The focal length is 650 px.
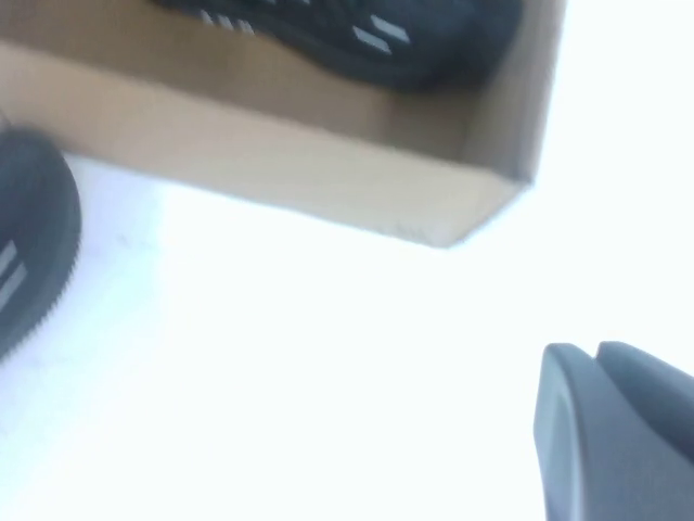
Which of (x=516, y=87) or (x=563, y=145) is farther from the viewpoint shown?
(x=563, y=145)

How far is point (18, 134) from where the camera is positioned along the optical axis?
0.39 m

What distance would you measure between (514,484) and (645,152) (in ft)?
0.87

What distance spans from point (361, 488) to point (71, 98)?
0.888 ft

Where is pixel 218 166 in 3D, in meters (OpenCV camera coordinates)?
(-0.069, -0.059, 0.379)

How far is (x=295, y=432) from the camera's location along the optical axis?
391mm

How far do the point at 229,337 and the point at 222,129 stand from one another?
132mm

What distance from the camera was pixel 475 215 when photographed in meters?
0.36

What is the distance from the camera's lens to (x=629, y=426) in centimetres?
8.7

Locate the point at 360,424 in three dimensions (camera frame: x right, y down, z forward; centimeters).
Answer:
(1.4, 9.6, 39.9)

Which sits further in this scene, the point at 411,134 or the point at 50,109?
the point at 411,134

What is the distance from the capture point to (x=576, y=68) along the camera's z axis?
0.50m

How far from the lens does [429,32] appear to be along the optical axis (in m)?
0.43

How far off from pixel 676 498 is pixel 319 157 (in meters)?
0.28

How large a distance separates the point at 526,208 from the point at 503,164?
11.5cm

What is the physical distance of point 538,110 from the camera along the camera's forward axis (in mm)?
336

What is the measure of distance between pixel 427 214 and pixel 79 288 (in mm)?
211

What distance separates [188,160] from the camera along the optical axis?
0.38 metres

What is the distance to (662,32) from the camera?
0.53 m

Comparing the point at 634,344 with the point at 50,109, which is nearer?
the point at 50,109

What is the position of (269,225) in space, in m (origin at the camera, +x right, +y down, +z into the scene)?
(-0.044, -0.028, 0.422)
